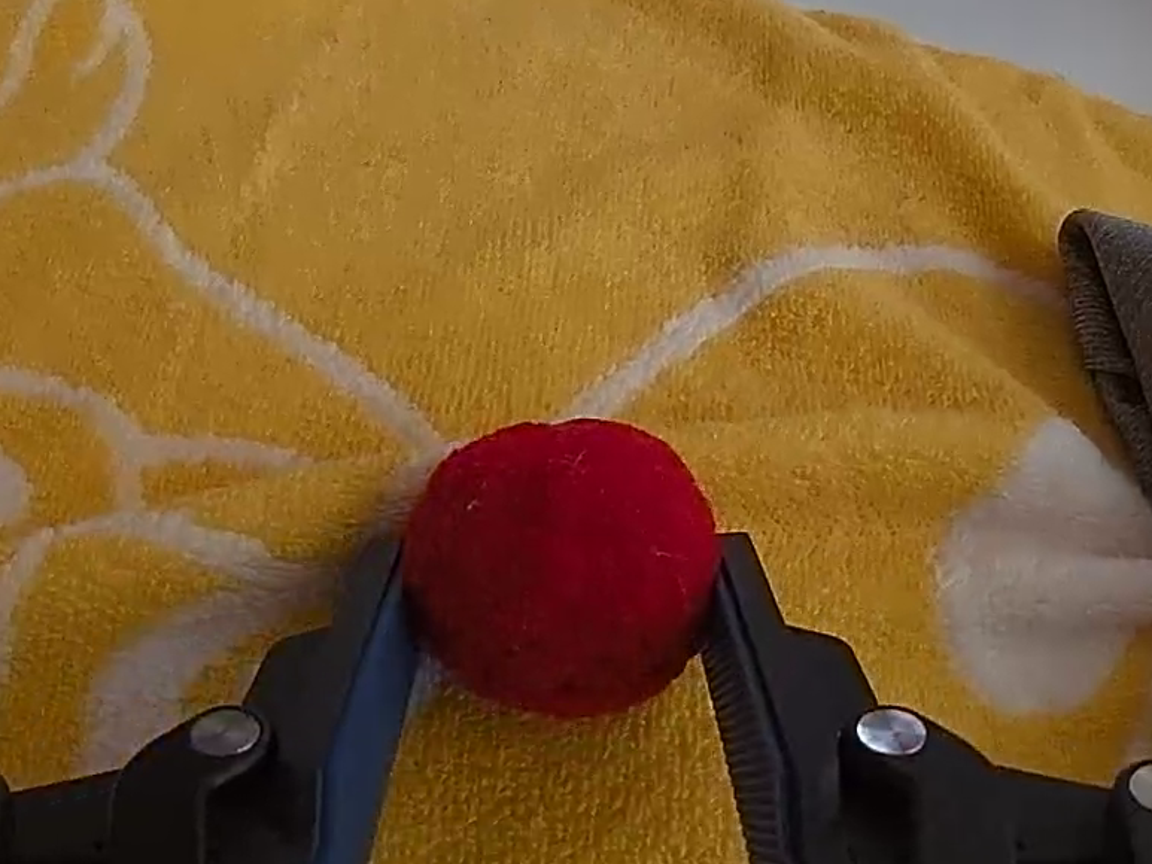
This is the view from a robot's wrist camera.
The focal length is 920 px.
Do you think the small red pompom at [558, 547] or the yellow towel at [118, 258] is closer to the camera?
small red pompom

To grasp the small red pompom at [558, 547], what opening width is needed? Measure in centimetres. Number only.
3.8

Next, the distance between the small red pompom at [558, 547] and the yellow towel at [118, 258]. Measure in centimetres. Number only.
10.6

